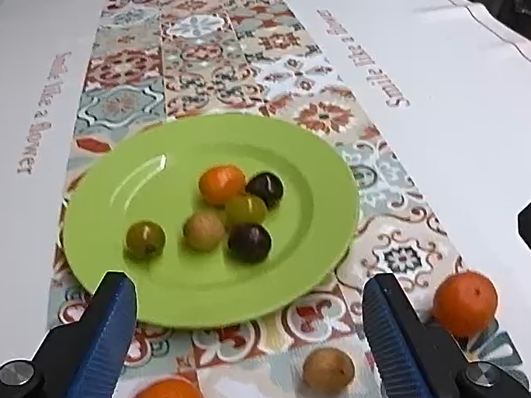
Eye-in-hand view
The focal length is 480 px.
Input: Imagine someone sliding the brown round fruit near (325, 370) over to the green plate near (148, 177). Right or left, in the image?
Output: left
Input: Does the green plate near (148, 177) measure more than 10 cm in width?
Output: yes
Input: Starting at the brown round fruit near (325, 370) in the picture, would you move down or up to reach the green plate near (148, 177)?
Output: up
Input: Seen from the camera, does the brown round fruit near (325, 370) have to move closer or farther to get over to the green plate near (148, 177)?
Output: farther
